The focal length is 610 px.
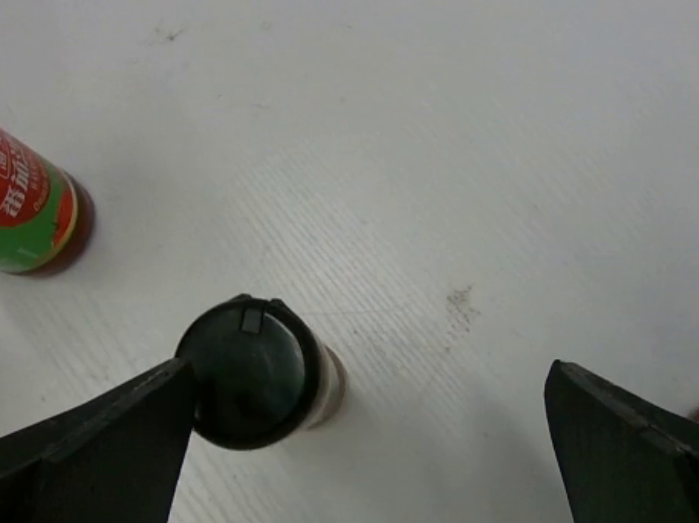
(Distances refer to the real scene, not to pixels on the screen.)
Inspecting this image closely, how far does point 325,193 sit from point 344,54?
71 mm

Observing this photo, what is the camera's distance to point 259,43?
298mm

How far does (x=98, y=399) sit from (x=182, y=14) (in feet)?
0.799

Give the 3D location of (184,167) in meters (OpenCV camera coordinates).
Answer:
(-0.077, -0.044, 0.286)

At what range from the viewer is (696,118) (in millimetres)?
275

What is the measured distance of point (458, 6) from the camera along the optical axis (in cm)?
29.6

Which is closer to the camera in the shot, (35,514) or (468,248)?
(35,514)

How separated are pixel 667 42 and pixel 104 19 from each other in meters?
0.274

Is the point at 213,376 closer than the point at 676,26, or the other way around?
the point at 213,376

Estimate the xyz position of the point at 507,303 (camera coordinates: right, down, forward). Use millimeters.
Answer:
(69, 18, 262)

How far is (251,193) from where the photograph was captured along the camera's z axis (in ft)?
0.921

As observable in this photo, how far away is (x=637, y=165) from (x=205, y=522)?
24.6cm

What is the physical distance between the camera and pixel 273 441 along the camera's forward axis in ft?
0.518

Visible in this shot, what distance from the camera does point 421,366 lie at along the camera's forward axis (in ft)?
0.846

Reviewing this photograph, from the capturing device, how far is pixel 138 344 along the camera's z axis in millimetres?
268

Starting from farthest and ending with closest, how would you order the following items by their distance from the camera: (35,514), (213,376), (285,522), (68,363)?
(68,363) → (285,522) → (213,376) → (35,514)

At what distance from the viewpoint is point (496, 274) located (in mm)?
265

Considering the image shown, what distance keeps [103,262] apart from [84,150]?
56mm

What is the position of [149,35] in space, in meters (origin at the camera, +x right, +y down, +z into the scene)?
(-0.098, -0.111, 0.303)

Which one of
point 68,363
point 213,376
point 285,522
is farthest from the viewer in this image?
point 68,363

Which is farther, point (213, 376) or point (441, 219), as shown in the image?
point (441, 219)

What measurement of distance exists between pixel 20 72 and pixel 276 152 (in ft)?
0.444

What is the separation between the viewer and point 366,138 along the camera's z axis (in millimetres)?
283
